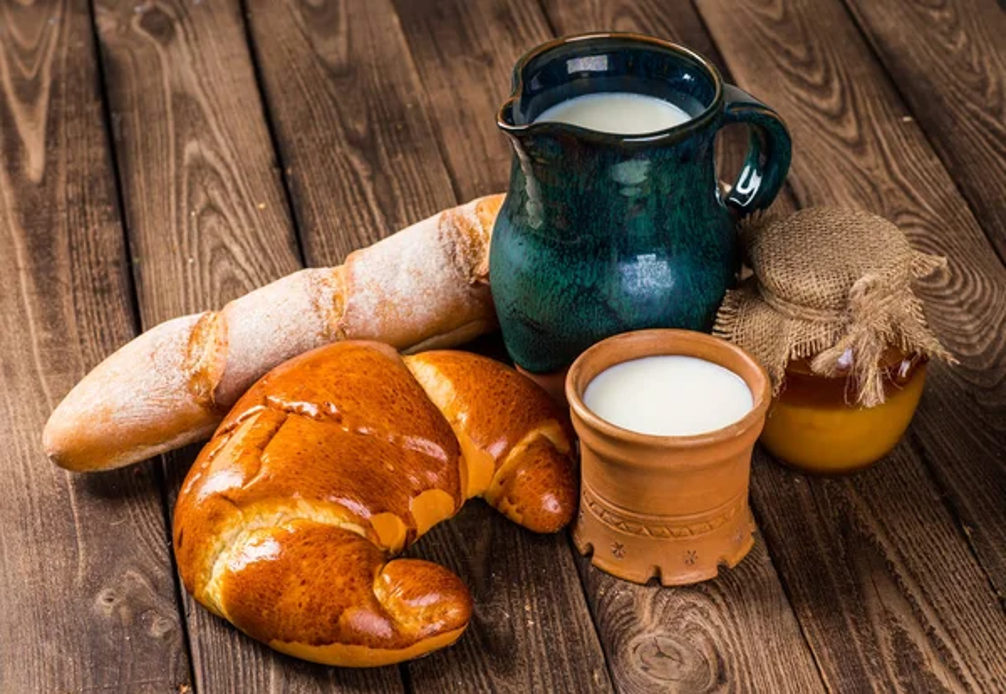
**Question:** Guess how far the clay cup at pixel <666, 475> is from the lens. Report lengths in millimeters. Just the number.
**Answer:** 1082

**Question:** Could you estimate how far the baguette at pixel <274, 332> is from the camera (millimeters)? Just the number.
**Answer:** 1210

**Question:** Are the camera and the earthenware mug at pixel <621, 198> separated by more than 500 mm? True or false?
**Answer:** True.

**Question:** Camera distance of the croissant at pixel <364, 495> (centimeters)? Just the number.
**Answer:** 110.2

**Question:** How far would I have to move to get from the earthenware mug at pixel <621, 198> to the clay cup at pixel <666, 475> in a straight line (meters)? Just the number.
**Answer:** 0.133

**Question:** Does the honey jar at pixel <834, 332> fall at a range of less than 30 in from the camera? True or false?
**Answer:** False.

